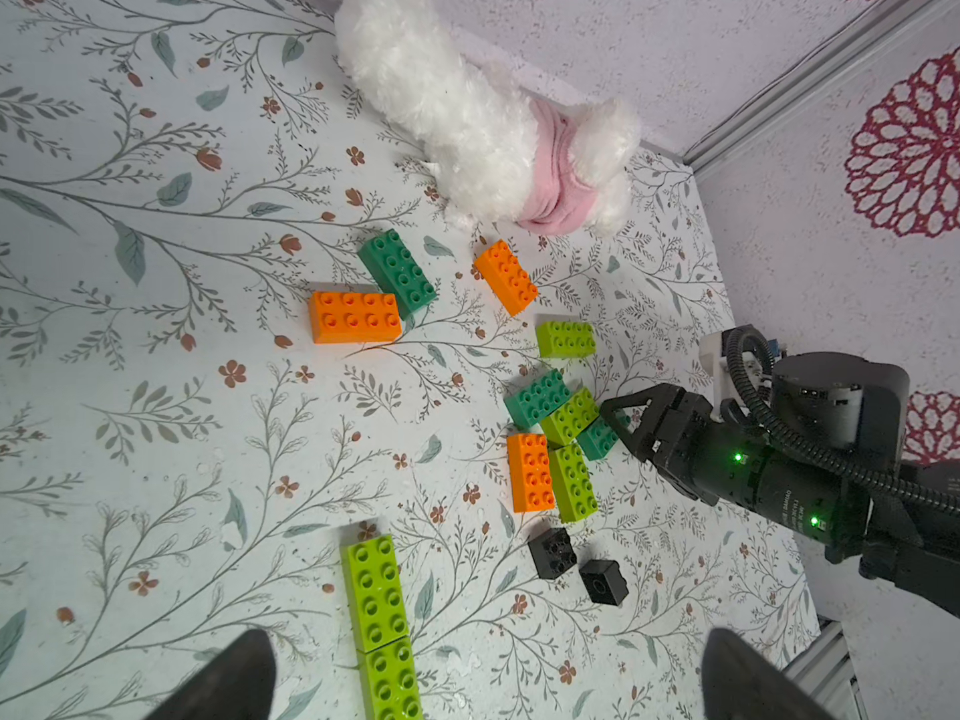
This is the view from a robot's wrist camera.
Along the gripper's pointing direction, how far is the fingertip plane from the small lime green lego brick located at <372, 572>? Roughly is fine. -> Estimated 0.16 m.
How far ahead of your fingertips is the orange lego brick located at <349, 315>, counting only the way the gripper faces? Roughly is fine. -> Estimated 0.26 m.
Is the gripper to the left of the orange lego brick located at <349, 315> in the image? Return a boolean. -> False
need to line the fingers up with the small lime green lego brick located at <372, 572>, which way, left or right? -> Left, that's it.
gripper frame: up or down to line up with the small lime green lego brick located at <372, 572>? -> Move down.
